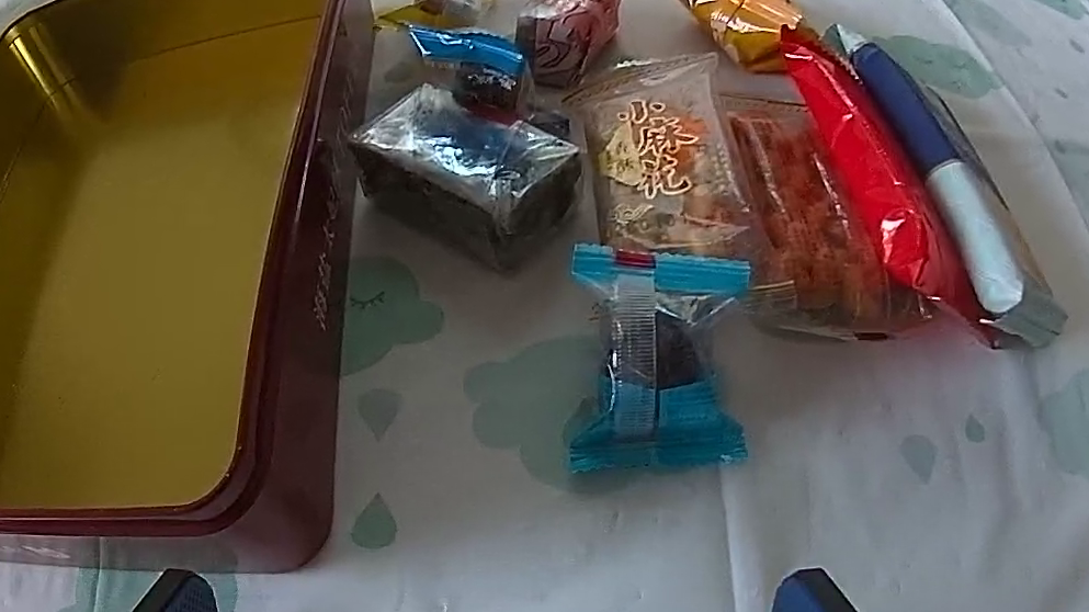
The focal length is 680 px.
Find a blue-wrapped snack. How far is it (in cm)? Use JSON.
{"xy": [661, 417], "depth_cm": 15.6}
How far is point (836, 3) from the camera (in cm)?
25.6
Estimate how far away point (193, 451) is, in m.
0.178
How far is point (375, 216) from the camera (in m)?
0.210
